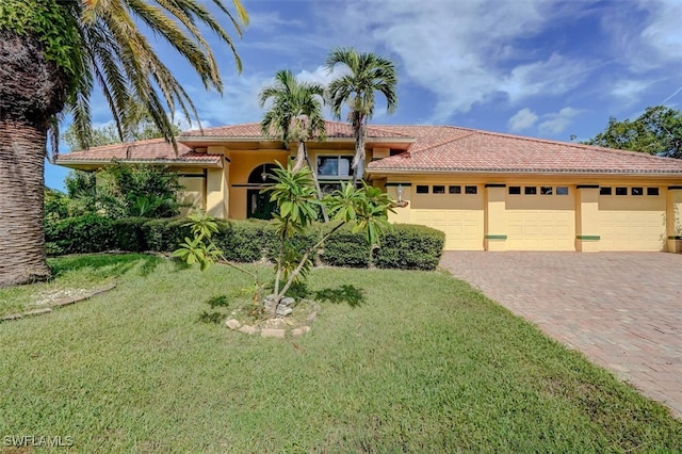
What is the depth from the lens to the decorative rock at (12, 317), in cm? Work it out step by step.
Opposite edges: (0, 319), (22, 315)
Physical size parallel to the image plane ≈ 36.4 cm
Apparent size = √((22 - 0)² + (319 - 315)²) = 22 px
Focal length ≈ 300 px
Depth = focal length · physical size / apparent size = 300 · 36.4 / 22 = 496.4 cm
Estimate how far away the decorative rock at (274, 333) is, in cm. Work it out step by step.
Opposite edges: (260, 332), (285, 333)
Physical size parallel to the image plane ≈ 37.4 cm
Apparent size = √((285 - 260)² + (333 - 332)²) = 25 px
Depth = focal length · physical size / apparent size = 300 · 37.4 / 25 = 448.8 cm
